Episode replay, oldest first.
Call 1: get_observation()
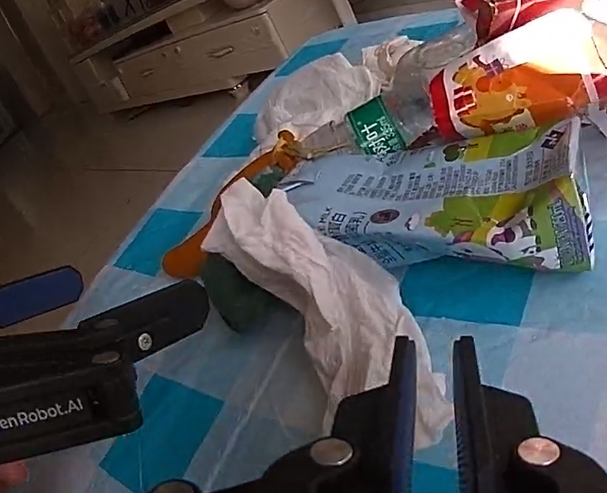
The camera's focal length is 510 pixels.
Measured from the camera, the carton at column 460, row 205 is one hundred seventy-one millimetres away.
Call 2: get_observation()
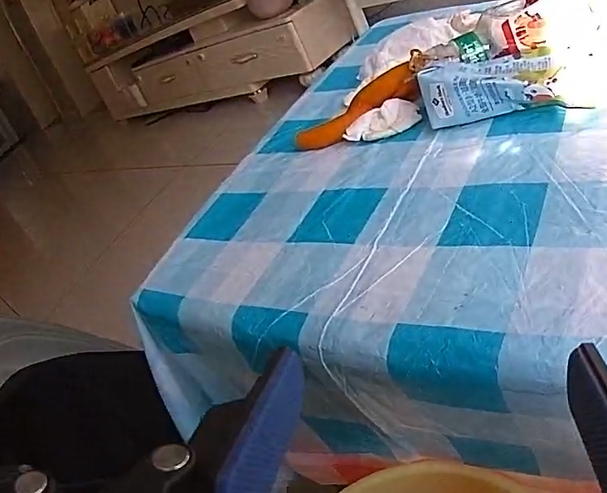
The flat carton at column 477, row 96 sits three hundred twenty-five millimetres from the camera.
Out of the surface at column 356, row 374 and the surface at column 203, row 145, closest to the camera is the surface at column 356, row 374.
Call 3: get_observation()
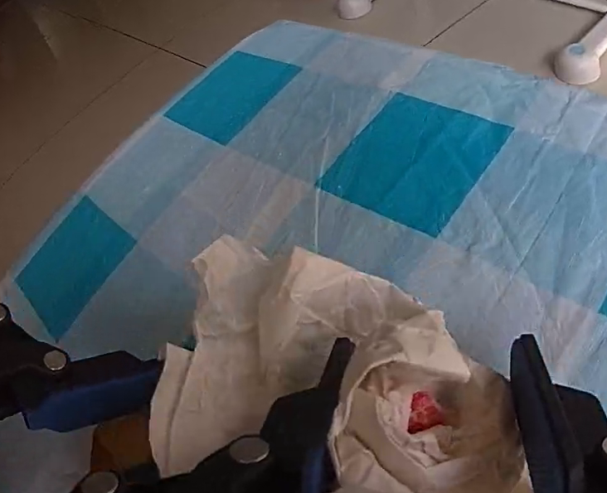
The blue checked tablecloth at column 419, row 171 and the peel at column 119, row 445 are one hundred thirty-three millimetres apart.
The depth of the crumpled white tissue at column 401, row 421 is ninety-six millimetres.
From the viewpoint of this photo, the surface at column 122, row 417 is one hundred forty-two millimetres away.
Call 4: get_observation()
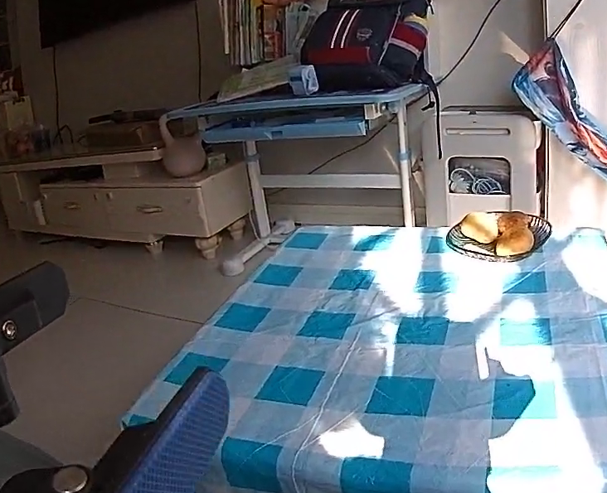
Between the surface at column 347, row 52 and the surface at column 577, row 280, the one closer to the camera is the surface at column 577, row 280.
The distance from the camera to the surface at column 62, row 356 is one thousand four hundred twenty-eight millimetres.
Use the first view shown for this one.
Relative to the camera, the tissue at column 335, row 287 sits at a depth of one hundred seventy-two millimetres.
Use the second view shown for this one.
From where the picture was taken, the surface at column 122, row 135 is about two thousand six hundred fifty-four millimetres away.
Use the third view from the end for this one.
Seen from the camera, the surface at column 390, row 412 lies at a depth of two hundred seventy-seven millimetres.
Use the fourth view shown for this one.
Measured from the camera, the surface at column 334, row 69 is one thousand three hundred seven millimetres away.
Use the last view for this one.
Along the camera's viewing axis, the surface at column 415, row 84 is one thousand three hundred thirty-nine millimetres out.
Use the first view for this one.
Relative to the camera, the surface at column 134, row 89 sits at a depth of two thousand two hundred eight millimetres.
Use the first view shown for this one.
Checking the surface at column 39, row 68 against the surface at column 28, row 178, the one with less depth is the surface at column 28, row 178.
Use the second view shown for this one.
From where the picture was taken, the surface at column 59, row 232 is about two thousand sixty-nine millimetres away.
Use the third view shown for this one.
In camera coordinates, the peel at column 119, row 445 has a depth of one hundred thirty-three millimetres.
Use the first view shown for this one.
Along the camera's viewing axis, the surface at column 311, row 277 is one hundred seventy millimetres out.
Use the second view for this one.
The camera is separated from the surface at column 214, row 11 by one thousand seven hundred thirty-six millimetres.
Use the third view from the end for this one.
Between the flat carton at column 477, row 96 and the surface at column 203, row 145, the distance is one thousand six hundred forty-seven millimetres.
